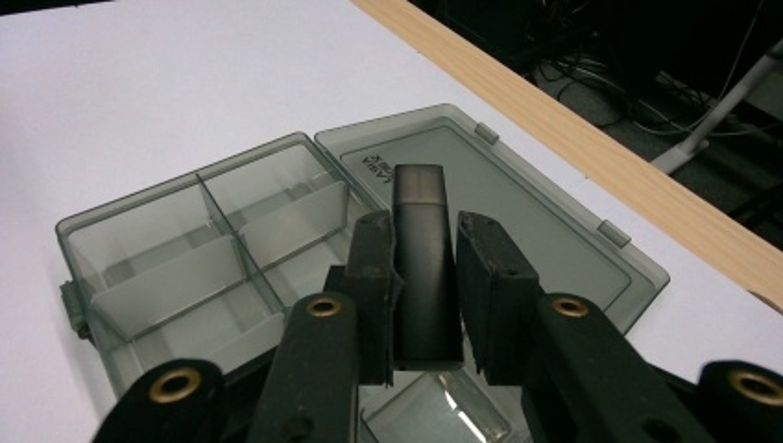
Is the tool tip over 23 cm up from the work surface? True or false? false
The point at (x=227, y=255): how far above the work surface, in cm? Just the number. 3.1
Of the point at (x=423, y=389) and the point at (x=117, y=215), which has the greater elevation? point at (x=117, y=215)
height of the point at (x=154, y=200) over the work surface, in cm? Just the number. 3.7
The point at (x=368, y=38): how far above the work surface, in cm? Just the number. 0.0
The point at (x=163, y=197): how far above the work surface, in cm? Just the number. 3.6
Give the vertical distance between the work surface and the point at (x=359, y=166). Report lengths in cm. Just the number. 1.9
